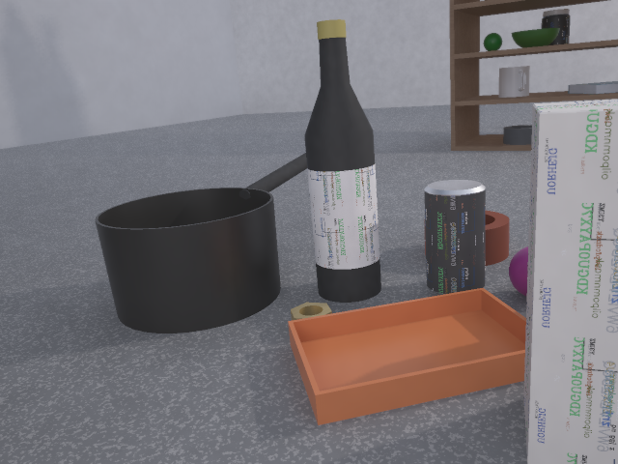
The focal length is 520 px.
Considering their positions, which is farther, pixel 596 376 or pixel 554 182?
pixel 596 376

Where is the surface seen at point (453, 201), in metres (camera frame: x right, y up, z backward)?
(0.152, 0.032, -0.544)

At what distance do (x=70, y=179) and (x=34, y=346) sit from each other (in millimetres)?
1296

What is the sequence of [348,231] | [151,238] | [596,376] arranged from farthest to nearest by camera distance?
1. [348,231]
2. [151,238]
3. [596,376]

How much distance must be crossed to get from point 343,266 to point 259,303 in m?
0.10

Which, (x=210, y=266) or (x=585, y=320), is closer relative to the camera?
(x=585, y=320)

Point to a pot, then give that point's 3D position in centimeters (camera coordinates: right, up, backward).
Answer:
(194,257), at (-11.5, -2.6, -53.5)

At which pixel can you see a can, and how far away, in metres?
(455, 235), 0.554 metres

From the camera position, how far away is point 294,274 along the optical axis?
697mm

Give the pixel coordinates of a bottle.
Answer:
[342,179]

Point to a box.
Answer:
[606, 275]

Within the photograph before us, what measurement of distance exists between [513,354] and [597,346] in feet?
0.40

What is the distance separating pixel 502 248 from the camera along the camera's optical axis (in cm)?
66.8

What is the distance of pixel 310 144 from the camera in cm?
56.1

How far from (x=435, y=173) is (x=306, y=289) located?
76.7 cm

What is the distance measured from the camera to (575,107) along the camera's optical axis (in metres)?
0.28

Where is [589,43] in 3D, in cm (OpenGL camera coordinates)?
(75.6, 50.7, -137.8)

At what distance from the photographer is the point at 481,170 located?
4.232 ft

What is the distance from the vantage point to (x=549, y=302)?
29.0 centimetres

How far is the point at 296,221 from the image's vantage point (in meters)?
0.96

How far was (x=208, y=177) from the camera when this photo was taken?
153.9 centimetres
